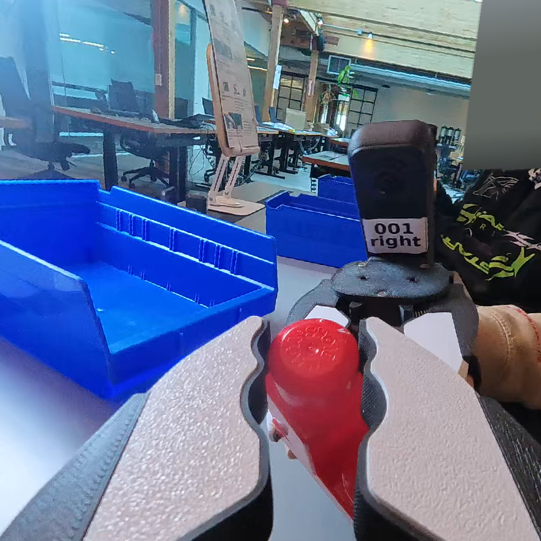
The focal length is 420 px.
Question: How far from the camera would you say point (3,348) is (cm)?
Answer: 37.7 cm

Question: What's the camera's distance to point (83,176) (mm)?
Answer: 4333 mm

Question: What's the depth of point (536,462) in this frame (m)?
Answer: 0.067 m

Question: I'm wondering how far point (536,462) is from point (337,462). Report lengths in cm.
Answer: 6.8 cm

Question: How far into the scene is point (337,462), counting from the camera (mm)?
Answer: 124 mm

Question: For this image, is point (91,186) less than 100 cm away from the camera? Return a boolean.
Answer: true

